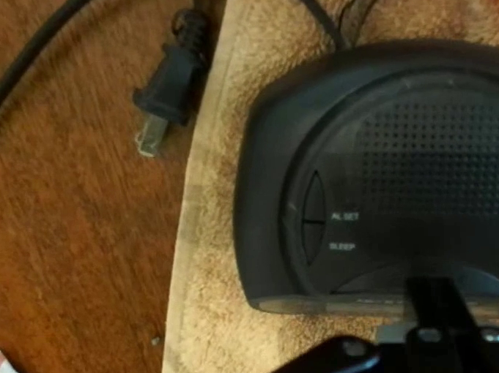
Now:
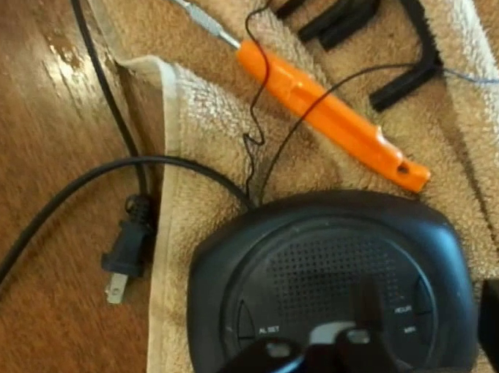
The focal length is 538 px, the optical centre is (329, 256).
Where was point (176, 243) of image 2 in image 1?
[234, 86]
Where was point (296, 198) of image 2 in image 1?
[407, 44]
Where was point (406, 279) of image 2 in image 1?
out of view
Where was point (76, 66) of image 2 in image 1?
out of view
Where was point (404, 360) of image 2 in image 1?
out of view
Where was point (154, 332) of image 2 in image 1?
[190, 201]
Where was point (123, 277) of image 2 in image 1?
[161, 123]
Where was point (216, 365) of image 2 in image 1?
[268, 253]
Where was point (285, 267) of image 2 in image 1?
[383, 137]
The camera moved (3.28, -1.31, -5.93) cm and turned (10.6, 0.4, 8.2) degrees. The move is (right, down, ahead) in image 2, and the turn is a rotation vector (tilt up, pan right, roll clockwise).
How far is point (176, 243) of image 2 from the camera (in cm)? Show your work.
Same point in image 1: (234, 86)
Lens distortion: small
With the camera's turn undone = (234, 86) rotated by (-10.6, -0.4, -8.2) degrees = (218, 205)
Parallax in x = 218 - 176 = 42 px
Pixels from centre = 218 - 329 = -111 px
Depth = (focal length * move right - pixels from centre * move ahead) / parallax = (538 * 3.28 - (-111) * (-5.93)) / 42 = (1764.64 - 658.23) / 42 = 1106.41 / 42 = 26.3 cm
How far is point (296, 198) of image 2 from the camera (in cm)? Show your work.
Same point in image 1: (407, 44)
Lens distortion: small
With the camera's turn undone = (407, 44) rotated by (-10.6, -0.4, -8.2) degrees = (377, 144)
Parallax in x = 377 - 296 = 81 px
Pixels from centre = 377 - 329 = 48 px
Depth = (focal length * move right - pixels from centre * move ahead) / parallax = (538 * 3.28 - 48 * (-5.93)) / 81 = (1764.64 - (-284.64)) / 81 = 2049.28 / 81 = 25.3 cm
